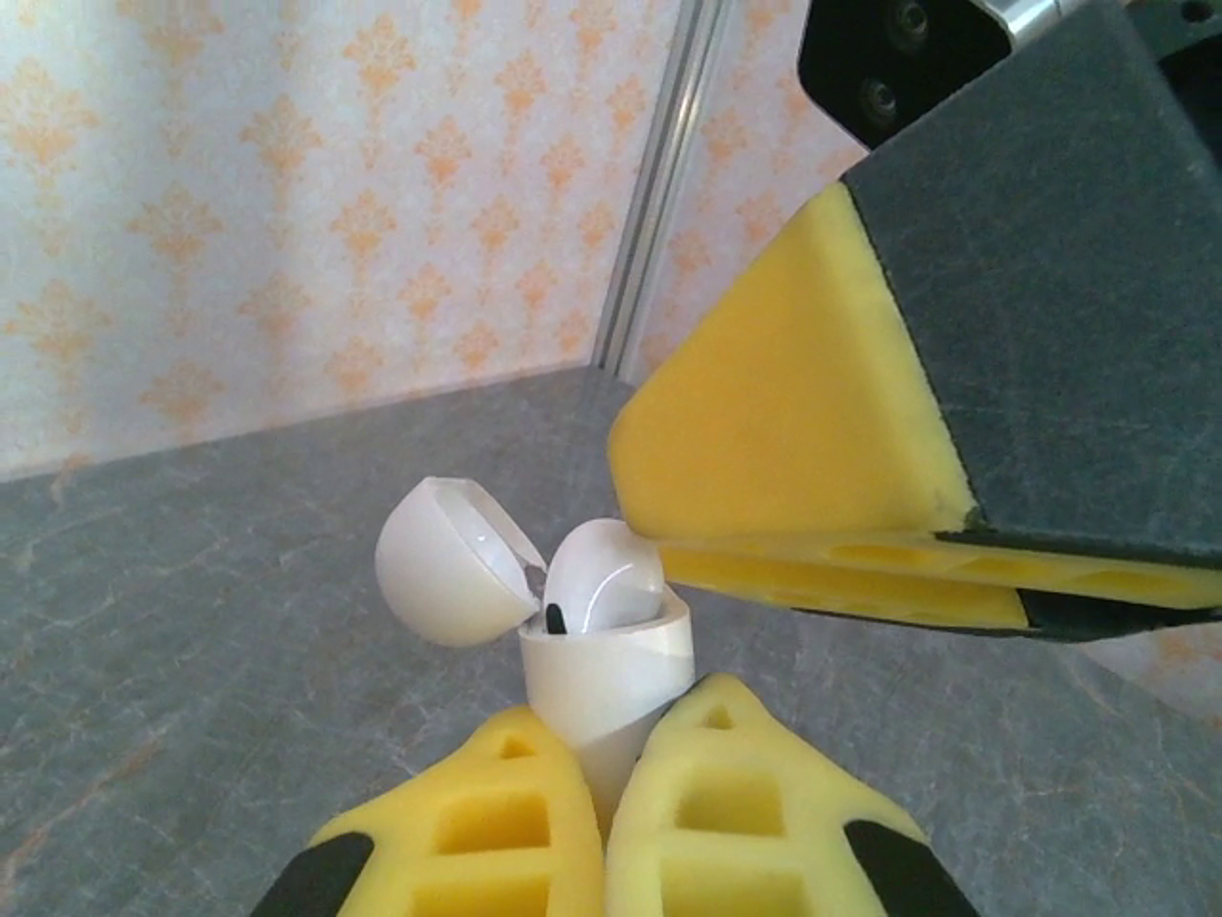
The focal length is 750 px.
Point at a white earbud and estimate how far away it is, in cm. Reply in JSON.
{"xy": [604, 583], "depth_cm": 9.1}
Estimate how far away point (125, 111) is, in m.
0.447
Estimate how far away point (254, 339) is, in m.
0.580
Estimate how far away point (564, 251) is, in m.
0.793
